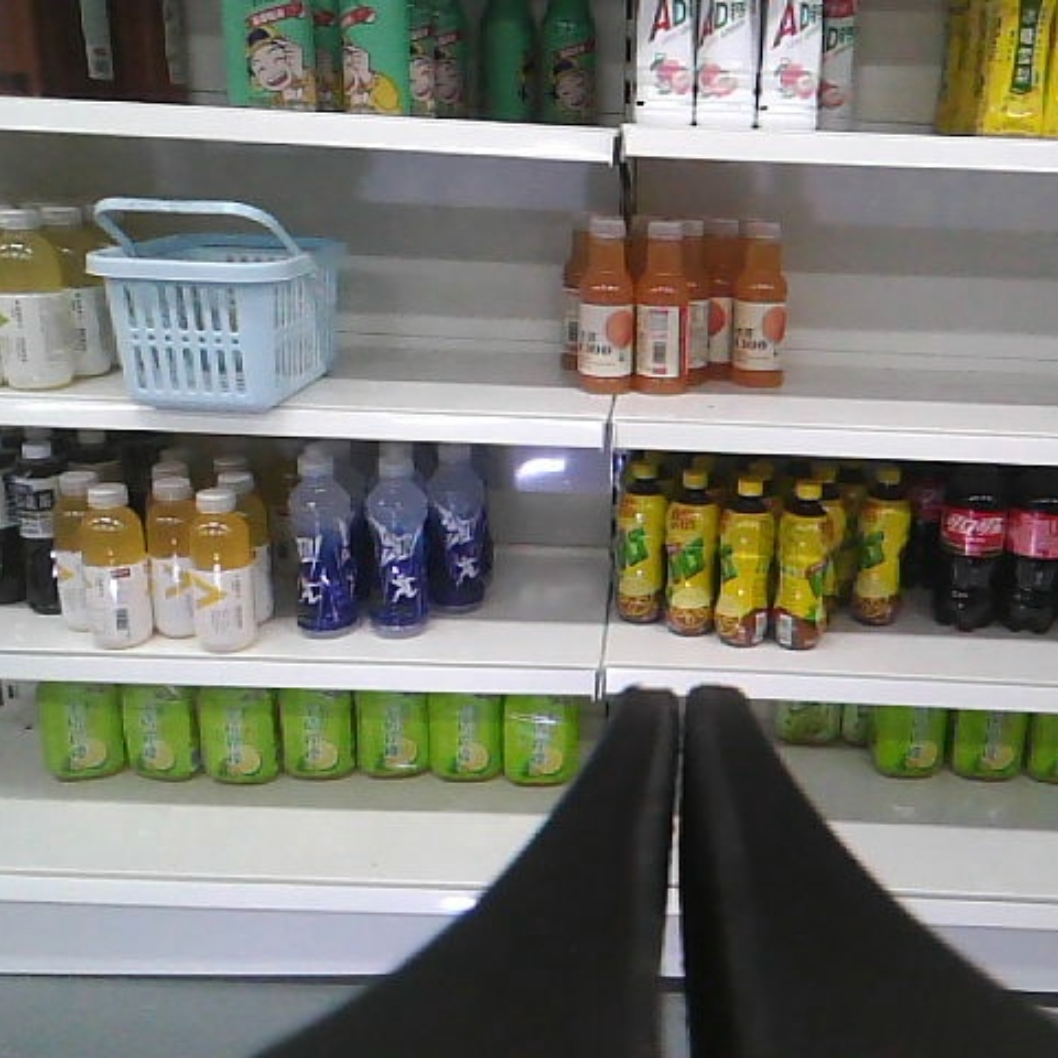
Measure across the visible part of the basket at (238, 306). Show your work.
Physical size ≈ 24.3 cm
Endpoints: (109, 302), (334, 309)
Size in the image = √((334 − 109)² + (309 − 302)²) = 225 px
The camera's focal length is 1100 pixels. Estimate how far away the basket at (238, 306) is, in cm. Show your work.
Depth = focal length × physical size / size in the image = 1100 × 24.3 / 225 = 118.8 cm
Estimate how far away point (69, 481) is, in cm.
125.0
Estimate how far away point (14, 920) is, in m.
1.29
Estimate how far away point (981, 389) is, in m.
1.38
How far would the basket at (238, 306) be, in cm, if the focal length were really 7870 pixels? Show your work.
Depth = focal length × physical size / size in the image = 7870 × 24.3 / 225 = 850.0 cm
